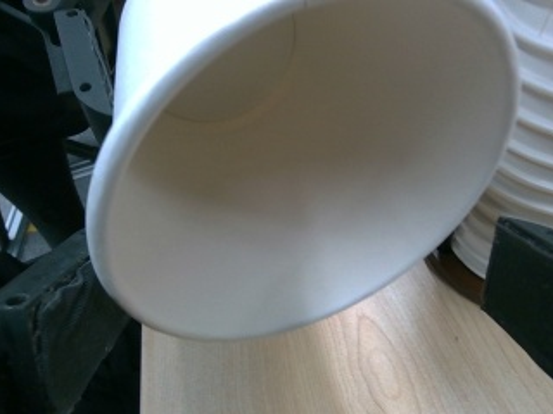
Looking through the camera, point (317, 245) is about 12 centimeters away.
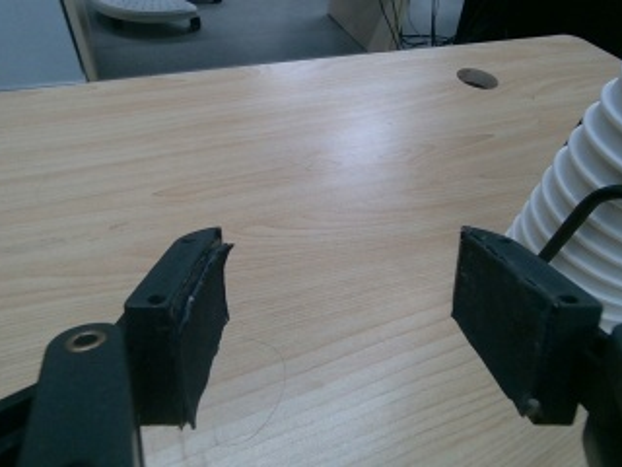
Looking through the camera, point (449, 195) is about 35 centimeters away.
